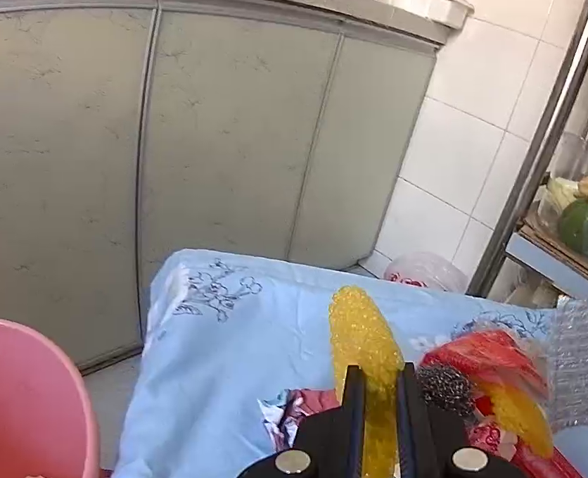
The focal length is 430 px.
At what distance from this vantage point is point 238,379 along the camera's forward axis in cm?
30.9

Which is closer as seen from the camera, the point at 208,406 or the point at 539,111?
the point at 208,406

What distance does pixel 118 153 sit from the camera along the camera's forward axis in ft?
2.098

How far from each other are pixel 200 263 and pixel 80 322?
476mm

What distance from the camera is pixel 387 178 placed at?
3.938ft

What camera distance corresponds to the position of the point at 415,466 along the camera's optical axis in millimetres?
74

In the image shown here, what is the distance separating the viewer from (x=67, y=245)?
2.124 feet

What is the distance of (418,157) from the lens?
116.9 cm

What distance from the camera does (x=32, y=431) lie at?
33.0cm

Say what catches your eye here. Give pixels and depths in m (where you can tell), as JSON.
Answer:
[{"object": "blue flowered tablecloth", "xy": [245, 341], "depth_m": 0.342}, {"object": "yellow sponge", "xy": [361, 338], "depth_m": 0.139}, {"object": "red wrapper", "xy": [489, 355], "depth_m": 0.284}, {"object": "crumpled foil wrapper", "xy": [290, 412]}, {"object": "dark steel-wool ball", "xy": [444, 388], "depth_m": 0.261}]

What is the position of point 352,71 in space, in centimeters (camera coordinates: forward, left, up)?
(89.1, -11.5, 36.5)

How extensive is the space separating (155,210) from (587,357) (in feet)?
2.283

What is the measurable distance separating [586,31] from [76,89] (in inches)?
28.31

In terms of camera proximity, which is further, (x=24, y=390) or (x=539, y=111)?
(x=539, y=111)

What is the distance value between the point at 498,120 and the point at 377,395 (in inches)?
40.56

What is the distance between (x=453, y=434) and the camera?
8.2cm

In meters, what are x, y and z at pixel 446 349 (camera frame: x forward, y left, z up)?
(0.300, -0.112, -0.082)

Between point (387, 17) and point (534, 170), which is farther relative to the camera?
point (387, 17)
